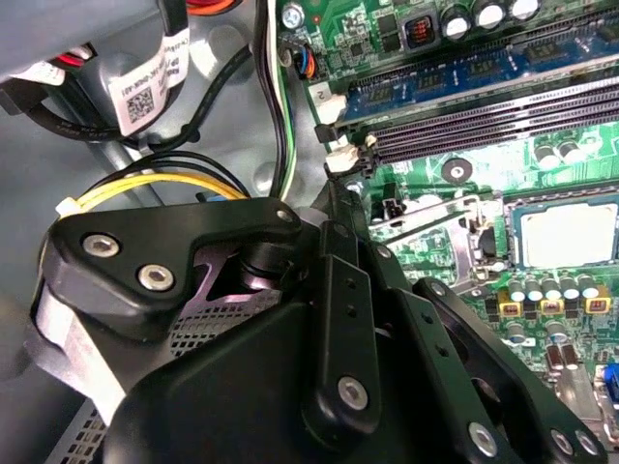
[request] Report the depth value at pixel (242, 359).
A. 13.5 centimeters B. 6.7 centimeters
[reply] B.
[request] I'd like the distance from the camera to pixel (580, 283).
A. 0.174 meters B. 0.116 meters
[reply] A.
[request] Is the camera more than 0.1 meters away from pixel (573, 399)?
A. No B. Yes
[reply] B.
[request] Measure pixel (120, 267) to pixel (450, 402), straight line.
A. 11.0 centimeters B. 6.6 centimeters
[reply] B.
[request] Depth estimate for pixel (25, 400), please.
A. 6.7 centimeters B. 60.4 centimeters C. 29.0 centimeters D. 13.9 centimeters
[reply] D.
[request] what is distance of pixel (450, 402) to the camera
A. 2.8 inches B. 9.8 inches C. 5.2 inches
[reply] A.
